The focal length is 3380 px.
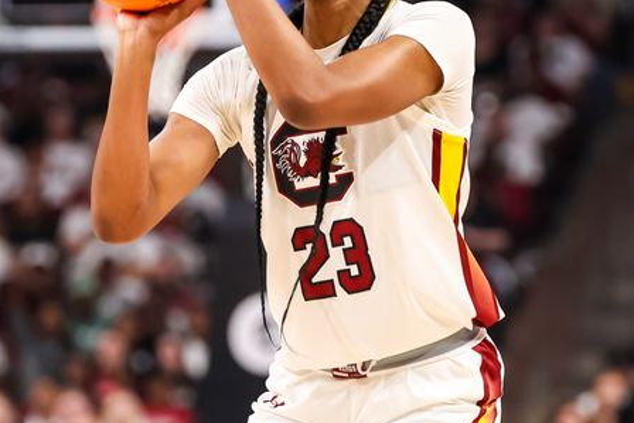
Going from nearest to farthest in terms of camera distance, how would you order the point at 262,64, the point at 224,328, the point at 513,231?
the point at 262,64 → the point at 224,328 → the point at 513,231

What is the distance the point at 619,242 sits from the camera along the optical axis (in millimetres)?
28365

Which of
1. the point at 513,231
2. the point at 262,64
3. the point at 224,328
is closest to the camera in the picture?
the point at 262,64

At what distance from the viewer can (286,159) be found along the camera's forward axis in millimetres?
8031

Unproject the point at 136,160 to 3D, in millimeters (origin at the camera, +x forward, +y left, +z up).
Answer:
(7928, 423, 119)

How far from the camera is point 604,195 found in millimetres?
27910

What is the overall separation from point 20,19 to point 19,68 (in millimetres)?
10132

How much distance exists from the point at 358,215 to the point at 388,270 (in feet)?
0.50

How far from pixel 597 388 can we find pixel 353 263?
14230 millimetres

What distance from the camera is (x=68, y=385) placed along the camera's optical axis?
2269 cm

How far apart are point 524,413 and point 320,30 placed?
657 inches

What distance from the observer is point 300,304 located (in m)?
7.95

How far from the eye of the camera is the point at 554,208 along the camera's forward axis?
2816 centimetres

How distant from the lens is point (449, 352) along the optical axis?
26.0 ft

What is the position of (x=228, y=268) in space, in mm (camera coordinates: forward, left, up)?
(18485, 483, -309)

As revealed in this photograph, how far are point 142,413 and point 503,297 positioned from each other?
3.67m

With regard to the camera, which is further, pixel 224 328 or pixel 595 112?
pixel 595 112

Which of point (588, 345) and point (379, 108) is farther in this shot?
point (588, 345)

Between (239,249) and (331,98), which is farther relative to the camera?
(239,249)

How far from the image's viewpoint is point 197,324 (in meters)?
24.4

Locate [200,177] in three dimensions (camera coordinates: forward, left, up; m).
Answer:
(8.41, 0.29, 0.08)

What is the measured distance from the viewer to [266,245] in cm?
817

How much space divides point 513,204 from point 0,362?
195 inches
